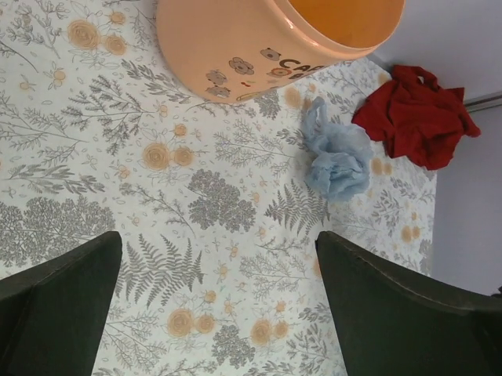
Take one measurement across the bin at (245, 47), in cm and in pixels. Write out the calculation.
Physical size ≈ 26.7 cm
Opposite edges: (161, 51), (372, 51)
Apparent size = 372 − 161 = 211 px
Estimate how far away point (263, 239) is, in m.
0.559
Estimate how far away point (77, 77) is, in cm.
42.5
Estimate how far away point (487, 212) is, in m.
0.801
